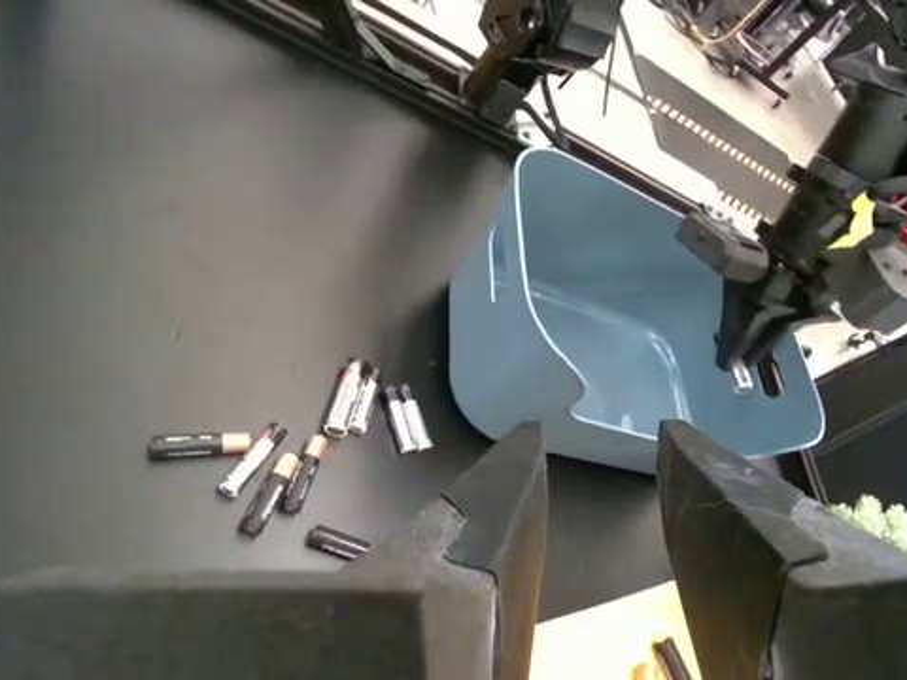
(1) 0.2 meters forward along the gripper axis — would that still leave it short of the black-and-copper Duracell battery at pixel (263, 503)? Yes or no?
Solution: No.
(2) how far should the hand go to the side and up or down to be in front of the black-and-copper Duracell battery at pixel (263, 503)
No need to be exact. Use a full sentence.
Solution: The horizontal and vertical correction to target the black-and-copper Duracell battery at pixel (263, 503) is 0.15 meters left and 0.12 meters down.
